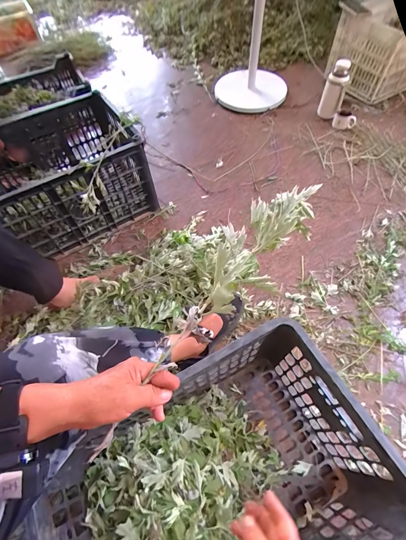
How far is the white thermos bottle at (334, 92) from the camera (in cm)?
113.0
